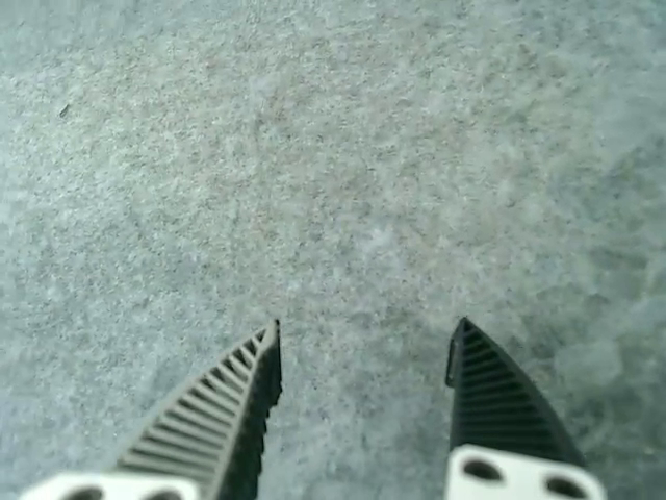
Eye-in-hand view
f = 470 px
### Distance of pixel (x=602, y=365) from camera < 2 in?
No

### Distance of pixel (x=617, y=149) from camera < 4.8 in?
No

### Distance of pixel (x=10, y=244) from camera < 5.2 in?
No

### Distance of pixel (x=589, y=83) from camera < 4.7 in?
No

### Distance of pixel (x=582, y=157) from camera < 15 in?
Yes

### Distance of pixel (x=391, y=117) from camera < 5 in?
No

